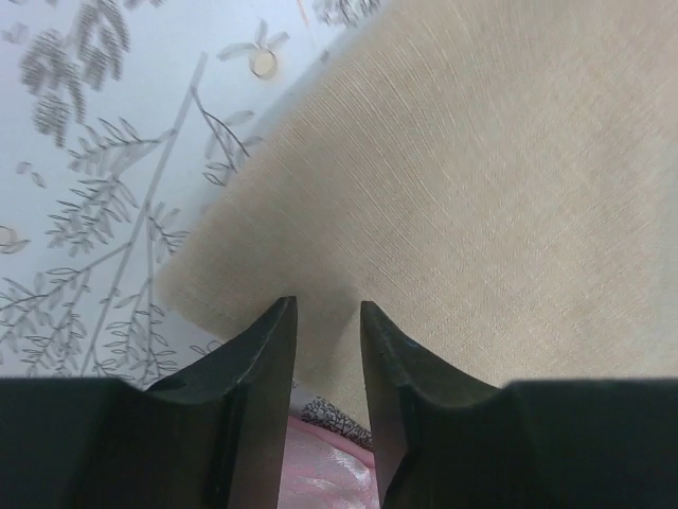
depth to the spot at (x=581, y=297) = 17cm.
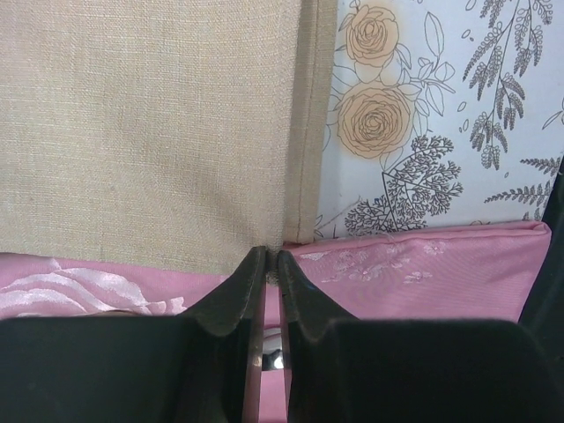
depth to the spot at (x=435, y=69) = 17cm.
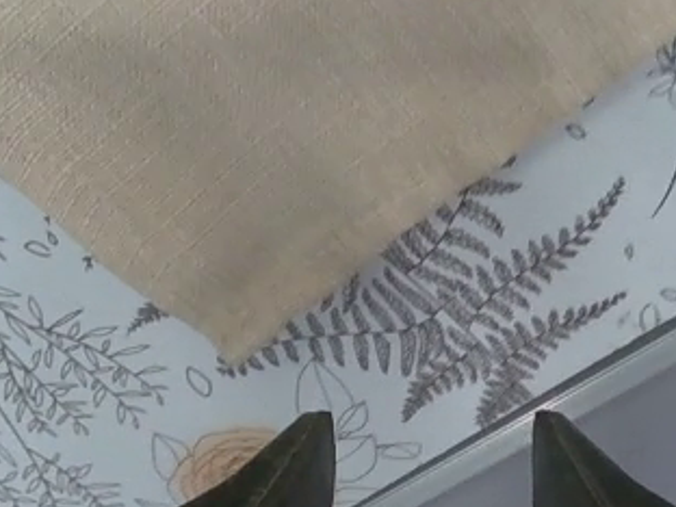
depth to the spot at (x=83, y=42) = 16cm.
